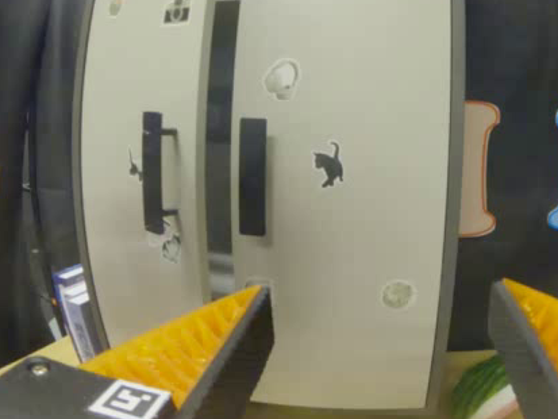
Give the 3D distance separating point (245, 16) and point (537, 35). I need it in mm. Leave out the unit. 592
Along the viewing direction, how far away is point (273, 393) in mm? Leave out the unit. 591
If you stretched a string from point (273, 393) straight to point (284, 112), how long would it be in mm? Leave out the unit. 449
